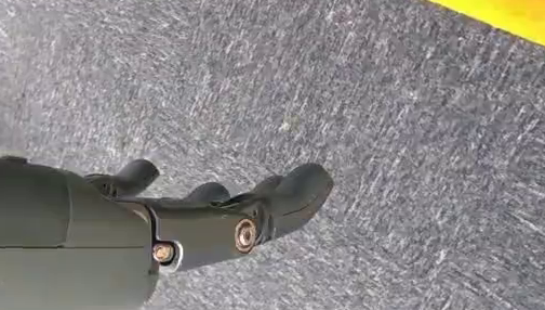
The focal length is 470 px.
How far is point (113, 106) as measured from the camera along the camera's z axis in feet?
3.126

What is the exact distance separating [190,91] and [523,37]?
0.506m

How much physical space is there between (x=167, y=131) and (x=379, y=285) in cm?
45.3

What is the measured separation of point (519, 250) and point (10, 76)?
1.185 m

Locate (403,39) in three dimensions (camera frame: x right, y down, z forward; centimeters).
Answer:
(16.5, -14.8, 61.7)

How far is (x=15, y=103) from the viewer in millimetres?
1176

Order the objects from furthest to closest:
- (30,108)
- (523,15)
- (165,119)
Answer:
(30,108), (165,119), (523,15)

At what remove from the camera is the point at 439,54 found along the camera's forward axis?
0.599m

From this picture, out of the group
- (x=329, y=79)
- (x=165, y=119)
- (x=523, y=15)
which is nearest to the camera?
(x=523, y=15)

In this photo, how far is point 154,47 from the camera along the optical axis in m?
0.856

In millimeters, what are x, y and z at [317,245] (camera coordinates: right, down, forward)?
(65, 138, 751)

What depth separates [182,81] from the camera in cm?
83.5

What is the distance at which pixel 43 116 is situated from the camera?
1107 millimetres

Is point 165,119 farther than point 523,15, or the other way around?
point 165,119

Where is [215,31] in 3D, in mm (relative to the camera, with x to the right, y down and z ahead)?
(-97, -207, 771)

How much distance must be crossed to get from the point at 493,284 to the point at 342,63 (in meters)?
0.335

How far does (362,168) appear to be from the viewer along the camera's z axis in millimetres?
684

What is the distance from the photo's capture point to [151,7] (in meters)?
0.838

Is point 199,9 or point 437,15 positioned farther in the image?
point 199,9

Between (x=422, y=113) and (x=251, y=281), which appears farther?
(x=251, y=281)

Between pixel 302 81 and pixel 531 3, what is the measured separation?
0.295 meters

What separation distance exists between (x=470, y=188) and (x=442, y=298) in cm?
15.7

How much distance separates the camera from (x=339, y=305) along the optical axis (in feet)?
2.467
